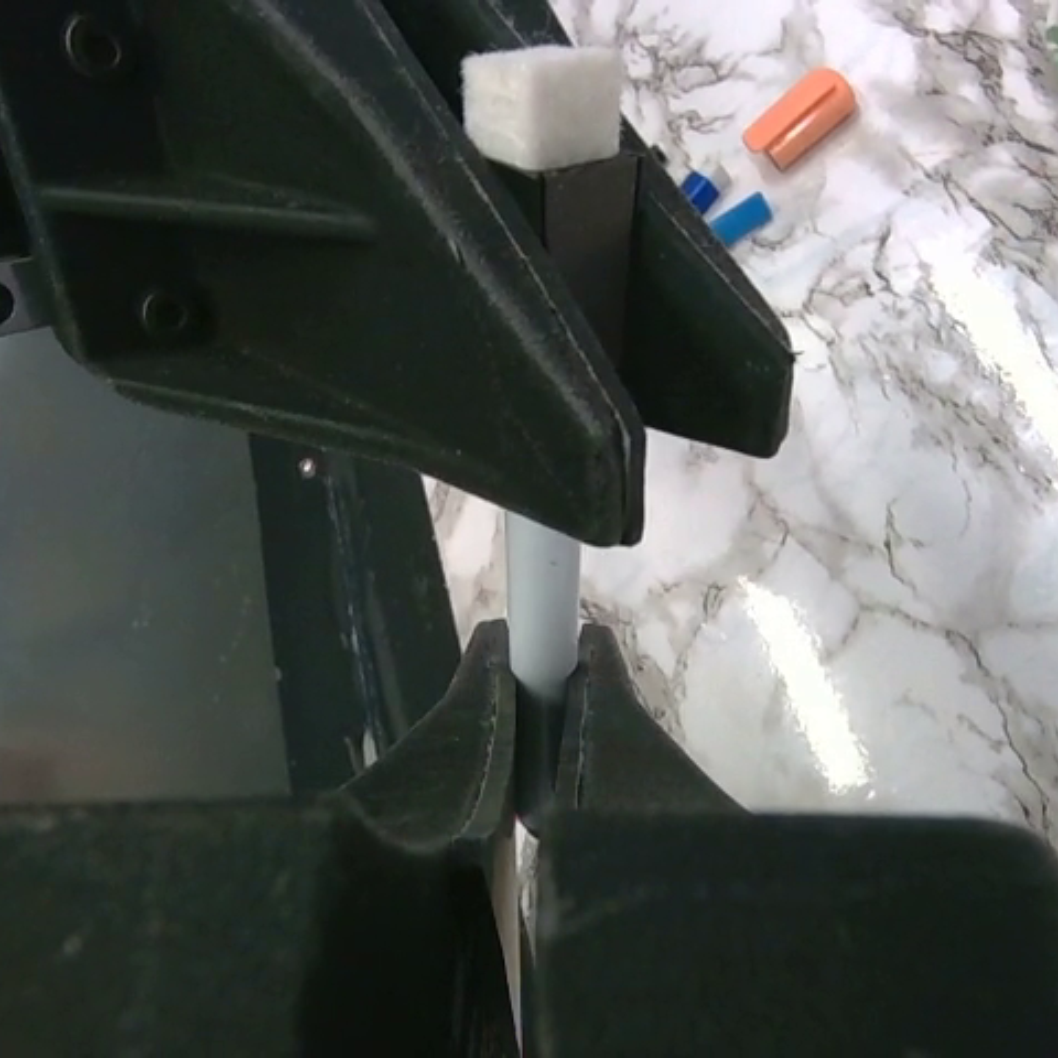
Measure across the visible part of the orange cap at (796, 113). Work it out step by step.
Real span ≈ 2.3 cm
Edges: (783, 98), (819, 139)
Span in the image = √((819 − 783)² + (139 − 98)²) = 55 px
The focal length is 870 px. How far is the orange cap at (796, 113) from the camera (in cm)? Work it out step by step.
Distance = focal length × real span ÷ span in the image = 870 × 2.3 ÷ 55 = 36.4 cm
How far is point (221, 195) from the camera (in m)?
0.095
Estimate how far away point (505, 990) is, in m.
0.071
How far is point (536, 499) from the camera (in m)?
0.087
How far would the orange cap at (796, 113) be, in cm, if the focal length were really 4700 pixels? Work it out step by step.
Distance = focal length × real span ÷ span in the image = 4700 × 2.3 ÷ 55 = 196.5 cm
